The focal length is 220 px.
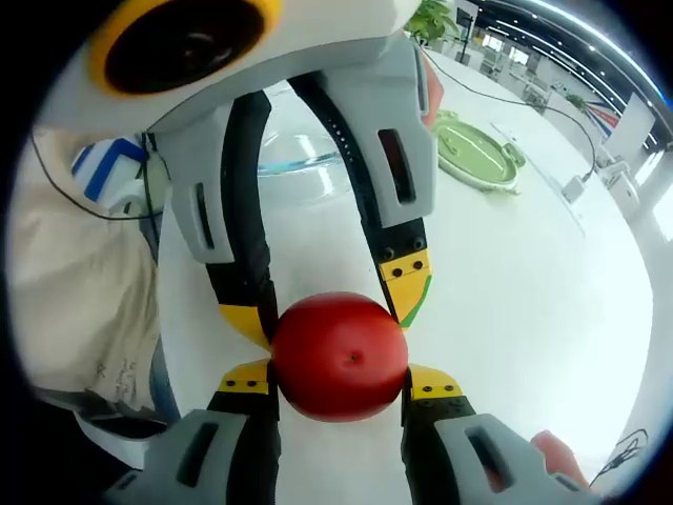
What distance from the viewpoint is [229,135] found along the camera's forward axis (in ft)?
0.201

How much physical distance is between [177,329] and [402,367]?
6.73 inches

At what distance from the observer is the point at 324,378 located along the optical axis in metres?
0.082

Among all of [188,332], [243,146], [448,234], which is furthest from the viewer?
[448,234]

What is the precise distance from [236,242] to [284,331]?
46mm

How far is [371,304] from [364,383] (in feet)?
0.126

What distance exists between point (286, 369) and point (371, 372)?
37mm

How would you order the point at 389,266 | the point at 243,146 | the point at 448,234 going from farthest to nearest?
the point at 448,234 → the point at 389,266 → the point at 243,146

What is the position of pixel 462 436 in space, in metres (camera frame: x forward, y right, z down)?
(0.045, 0.034, 0.053)

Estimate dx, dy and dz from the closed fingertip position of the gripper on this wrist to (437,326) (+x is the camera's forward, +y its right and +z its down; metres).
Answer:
(0.023, 0.053, -0.006)

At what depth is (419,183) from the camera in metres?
0.074

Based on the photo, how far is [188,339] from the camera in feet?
0.436

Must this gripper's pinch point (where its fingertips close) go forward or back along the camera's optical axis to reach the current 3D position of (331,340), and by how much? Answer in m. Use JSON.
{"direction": "back", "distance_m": 0.040}

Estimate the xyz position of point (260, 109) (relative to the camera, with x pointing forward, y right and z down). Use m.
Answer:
(0.072, -0.038, -0.063)

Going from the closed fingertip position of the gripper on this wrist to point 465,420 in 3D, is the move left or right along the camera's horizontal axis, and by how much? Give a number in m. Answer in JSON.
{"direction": "right", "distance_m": 0.027}

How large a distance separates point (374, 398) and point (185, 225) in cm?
11.0

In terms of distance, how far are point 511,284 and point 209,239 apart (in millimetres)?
231

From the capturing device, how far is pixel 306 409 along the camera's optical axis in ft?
0.280

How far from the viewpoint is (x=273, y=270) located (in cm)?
16.5

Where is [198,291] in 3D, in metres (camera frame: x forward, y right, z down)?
(0.151, -0.125, 0.026)

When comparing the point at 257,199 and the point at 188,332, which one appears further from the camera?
the point at 188,332

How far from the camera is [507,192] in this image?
8.86 inches

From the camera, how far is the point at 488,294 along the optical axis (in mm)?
163

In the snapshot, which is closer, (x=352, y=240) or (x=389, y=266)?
(x=389, y=266)

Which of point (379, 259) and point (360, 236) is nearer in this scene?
point (379, 259)

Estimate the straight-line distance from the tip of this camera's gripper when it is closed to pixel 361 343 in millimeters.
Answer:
44

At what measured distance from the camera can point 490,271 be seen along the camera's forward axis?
0.568 ft
